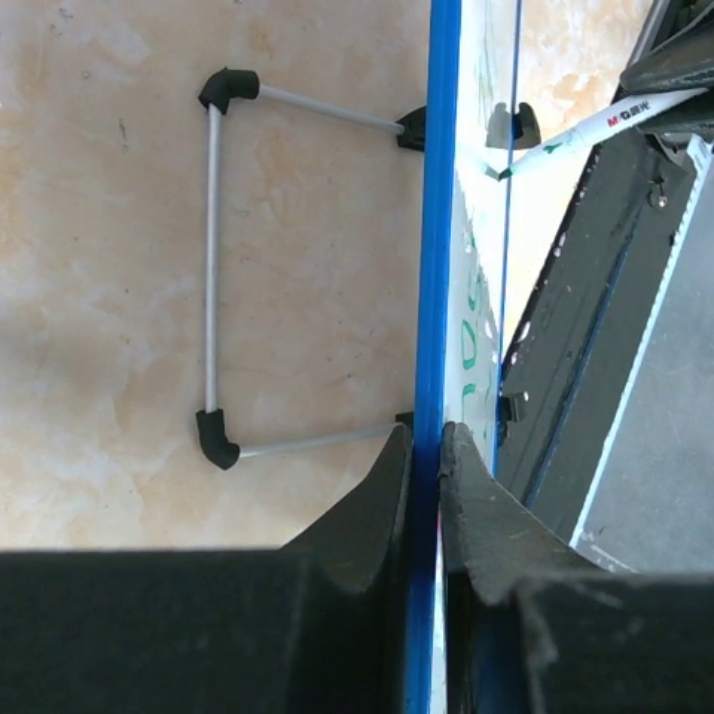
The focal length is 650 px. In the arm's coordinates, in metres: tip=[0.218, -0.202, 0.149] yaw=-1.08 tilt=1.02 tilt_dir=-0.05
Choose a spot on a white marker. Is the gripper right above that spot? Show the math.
White marker: at (643, 107)
Going straight down, the gripper lands at: (204, 391)
Error right in the picture ~ 0.110 m
Error up in the picture ~ 0.103 m
Picture right, in the arm's axes = (cos(yaw), sin(yaw)) = (cos(-1.08), sin(-1.08)) = (0.471, -0.882)
Picture up, in the arm's axes = (-sin(yaw), cos(yaw)) = (0.882, 0.471)
Move = error right * picture right + error up * picture up = 0.110 * (0.471, -0.882) + 0.103 * (0.882, 0.471) = (0.143, -0.049) m
Goal = tip + move = (0.218, -0.202) + (0.143, -0.049) = (0.361, -0.251) m
Length of the move = sqrt(0.143**2 + (-0.049)**2) = 0.151 m
Lined up (within 0.02 m)? 0.151 >= 0.02, so no
